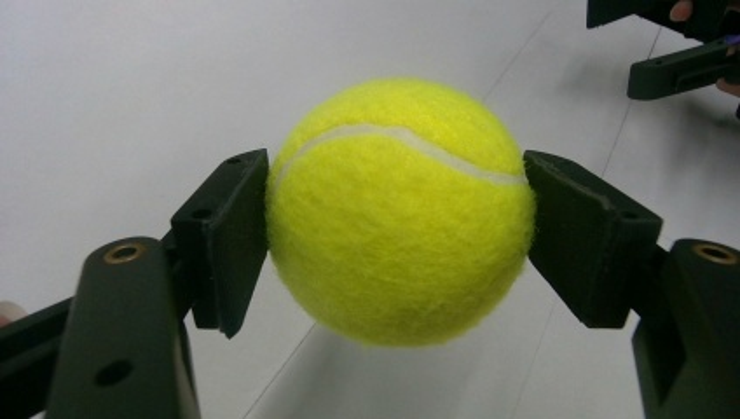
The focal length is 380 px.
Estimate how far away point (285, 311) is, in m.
0.169
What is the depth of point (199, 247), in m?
0.074
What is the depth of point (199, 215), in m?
0.077
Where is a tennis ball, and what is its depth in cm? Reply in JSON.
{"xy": [402, 196], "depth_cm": 7.9}
